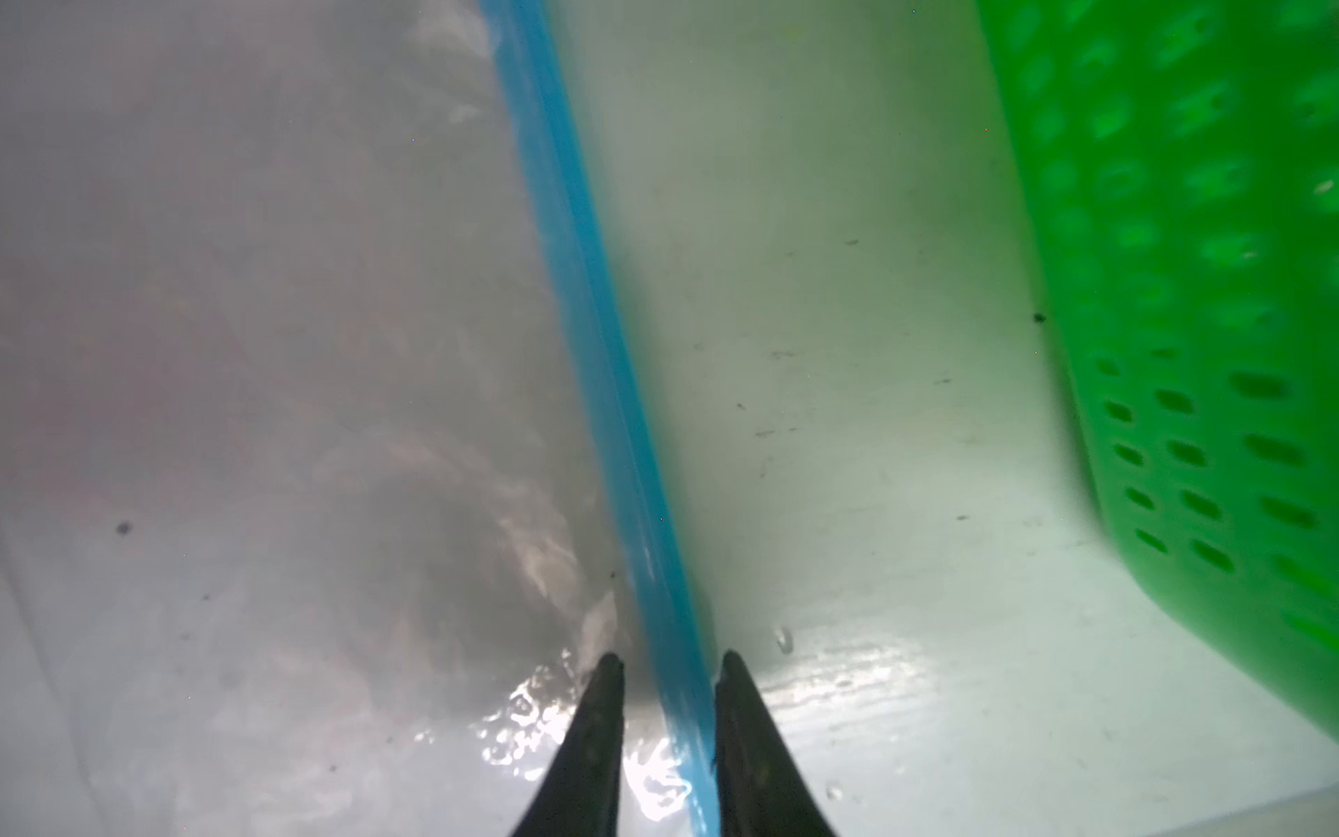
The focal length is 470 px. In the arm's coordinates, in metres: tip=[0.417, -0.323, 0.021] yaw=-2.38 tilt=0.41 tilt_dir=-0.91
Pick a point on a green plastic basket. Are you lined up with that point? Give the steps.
Green plastic basket: at (1174, 102)
Spot straight below the gripper: (665, 659)
Gap right in the image ≈ 0.058 m
Gap up in the image ≈ 0.087 m
Image right, in the arm's axes = (cos(yaw), sin(yaw)) = (cos(-2.38), sin(-2.38)) = (-0.724, -0.690)
Image up, in the arm's axes = (-sin(yaw), cos(yaw)) = (0.690, -0.724)
Move = gap right * image right + gap up * image up = 0.058 * (-0.724, -0.690) + 0.087 * (0.690, -0.724) = (0.018, -0.103) m
Target = tip + move = (0.417, -0.323) + (0.018, -0.103) = (0.435, -0.426) m
Length of the move = sqrt(0.018^2 + (-0.103)^2) = 0.105 m
Lined up (within 0.02 m)? 0.105 >= 0.02, so no
